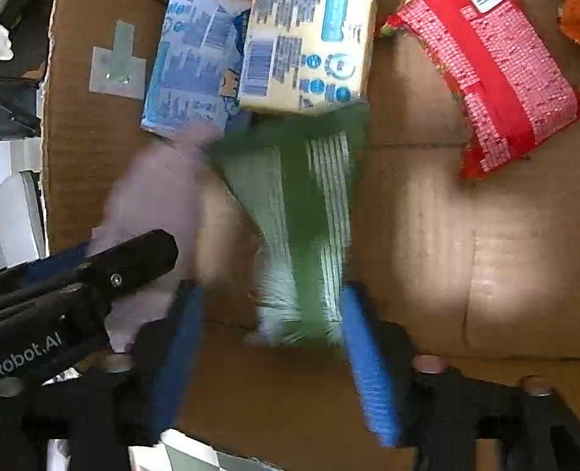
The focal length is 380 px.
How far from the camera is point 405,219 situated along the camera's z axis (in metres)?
0.21

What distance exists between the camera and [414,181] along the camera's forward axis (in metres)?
0.20

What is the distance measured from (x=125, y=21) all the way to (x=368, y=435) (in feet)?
0.92

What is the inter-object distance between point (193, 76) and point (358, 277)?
15.5cm

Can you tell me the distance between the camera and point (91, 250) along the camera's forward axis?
16.9 cm

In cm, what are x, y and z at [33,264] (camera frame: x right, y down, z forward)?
(-12.1, 1.7, 15.1)

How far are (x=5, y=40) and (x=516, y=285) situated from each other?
1627 mm

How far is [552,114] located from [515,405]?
0.433ft

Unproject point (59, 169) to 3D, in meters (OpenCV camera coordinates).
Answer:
(-0.136, -0.036, 0.192)

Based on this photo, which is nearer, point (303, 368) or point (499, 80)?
point (499, 80)

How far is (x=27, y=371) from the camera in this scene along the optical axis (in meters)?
0.07

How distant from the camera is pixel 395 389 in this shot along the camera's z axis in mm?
78

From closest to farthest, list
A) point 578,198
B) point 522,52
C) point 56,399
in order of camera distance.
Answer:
1. point 56,399
2. point 522,52
3. point 578,198

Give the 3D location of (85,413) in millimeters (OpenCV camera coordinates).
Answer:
(-40, 37, 63)

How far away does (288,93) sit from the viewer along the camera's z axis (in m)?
0.17

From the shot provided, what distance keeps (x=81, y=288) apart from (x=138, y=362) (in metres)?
0.03

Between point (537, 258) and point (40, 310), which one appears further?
point (537, 258)

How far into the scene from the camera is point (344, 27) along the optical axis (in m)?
0.16

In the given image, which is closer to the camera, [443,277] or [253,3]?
[253,3]

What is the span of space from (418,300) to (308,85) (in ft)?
0.44

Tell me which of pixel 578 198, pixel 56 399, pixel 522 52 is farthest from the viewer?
pixel 578 198

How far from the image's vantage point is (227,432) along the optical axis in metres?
0.15

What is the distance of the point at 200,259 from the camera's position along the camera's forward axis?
0.28 metres
